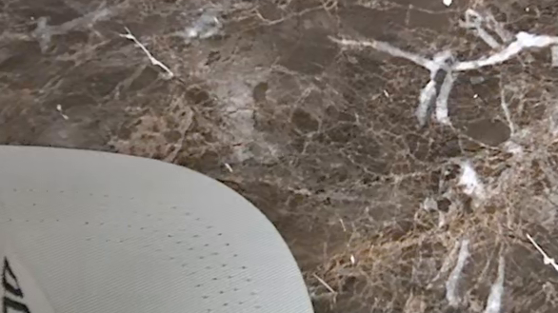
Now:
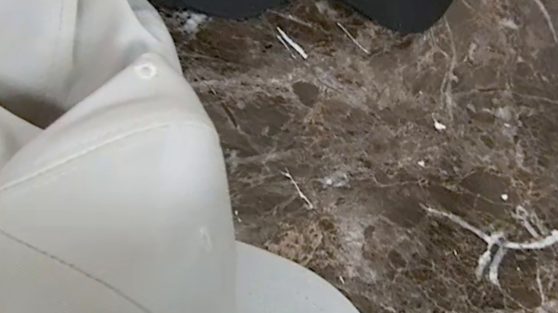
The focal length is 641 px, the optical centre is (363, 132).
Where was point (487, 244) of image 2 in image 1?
[429, 71]
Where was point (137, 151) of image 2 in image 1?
out of view
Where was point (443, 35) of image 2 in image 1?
out of view
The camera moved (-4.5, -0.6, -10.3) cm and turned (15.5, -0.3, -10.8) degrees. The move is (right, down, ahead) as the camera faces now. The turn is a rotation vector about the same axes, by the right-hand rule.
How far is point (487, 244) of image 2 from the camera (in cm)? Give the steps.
Match in image 1: (429, 71)
Lens distortion: small, but non-square pixels can throw off triangulation
Depth by eye ≈ 36.7 cm
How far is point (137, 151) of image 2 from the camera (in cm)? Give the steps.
Match in image 1: out of view, so can't triangulate
Depth by eye ≈ 21.1 cm
